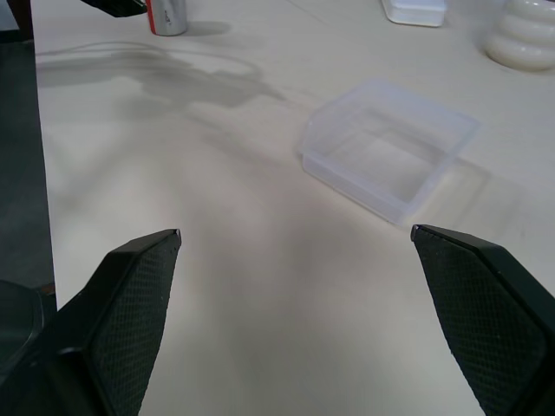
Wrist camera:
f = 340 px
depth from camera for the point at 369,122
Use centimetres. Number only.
31.7
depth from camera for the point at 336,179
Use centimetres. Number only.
25.5
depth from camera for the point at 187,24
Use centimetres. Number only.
46.4
